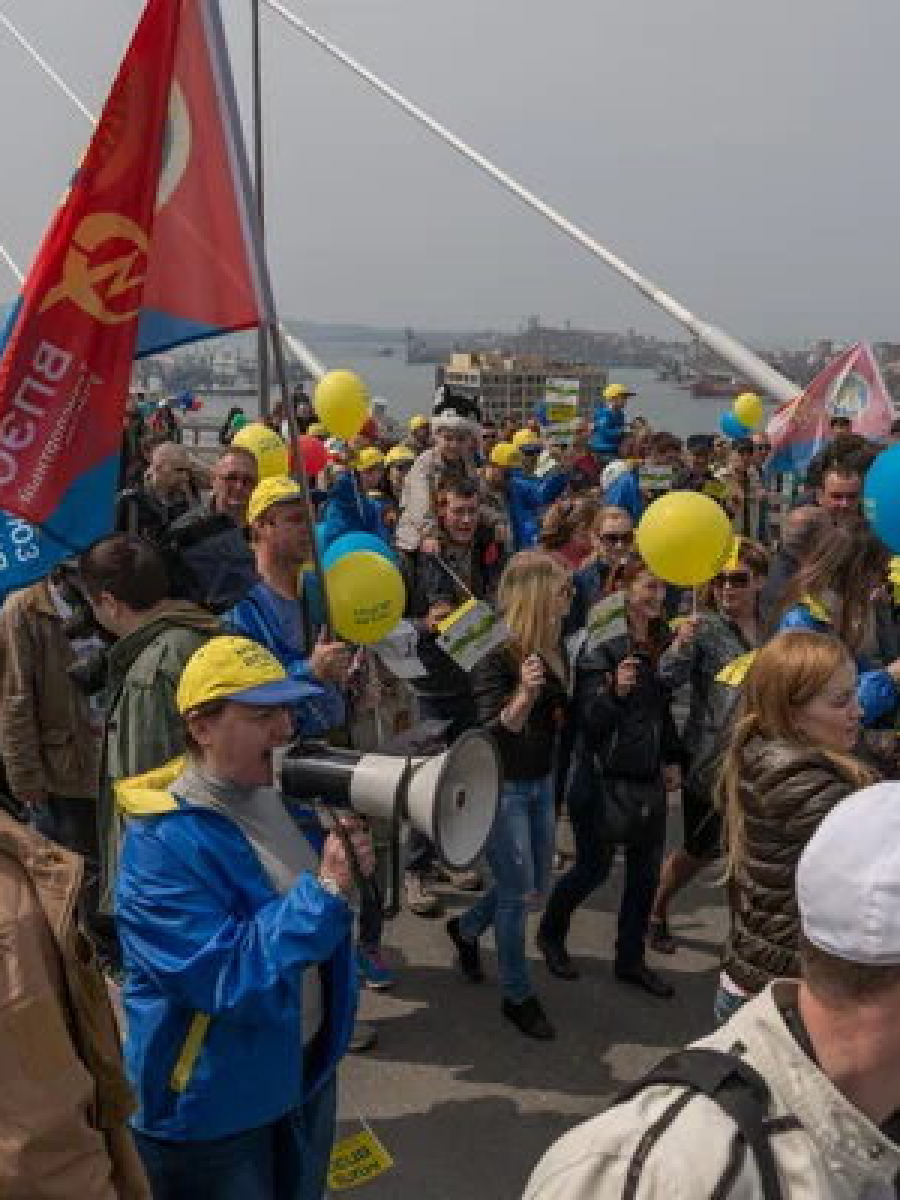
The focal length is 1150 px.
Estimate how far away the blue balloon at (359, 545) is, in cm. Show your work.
Opposite edges: (321, 556), (396, 554)
Real size ≈ 29.0 cm
Size in pixels = √((396 - 321)² + (556 - 554)²) = 75 px
Distance from the camera = focal length × real size / size in pixels = 1150 × 29.0 / 75 = 444.7 cm
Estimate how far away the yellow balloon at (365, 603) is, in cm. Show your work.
Opposite edges: (365, 550), (365, 646)
Real size ≈ 34.2 cm
Size in pixels = 646 - 550 = 96 px
Distance from the camera = focal length × real size / size in pixels = 1150 × 34.2 / 96 = 409.7 cm
